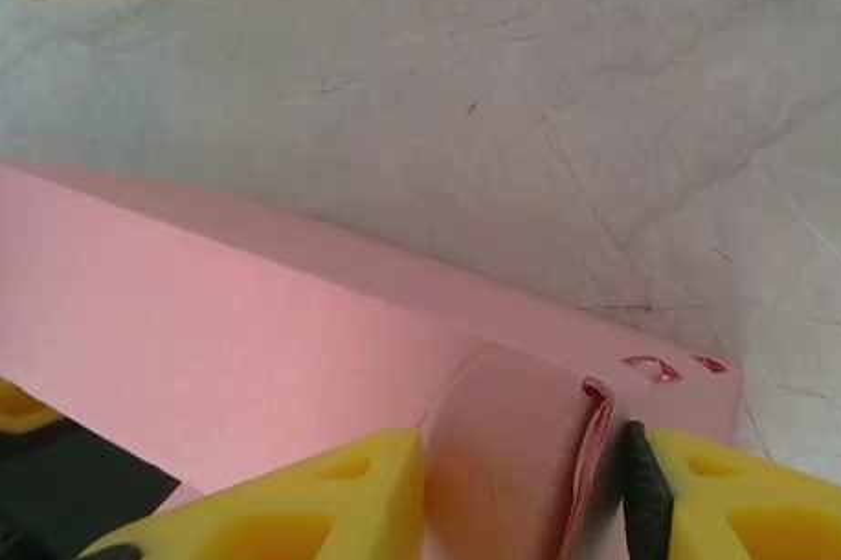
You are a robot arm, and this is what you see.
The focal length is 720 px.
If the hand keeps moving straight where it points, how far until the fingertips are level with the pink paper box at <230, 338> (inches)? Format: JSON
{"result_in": 1.0}
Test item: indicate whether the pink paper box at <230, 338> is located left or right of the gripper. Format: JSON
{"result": "left"}
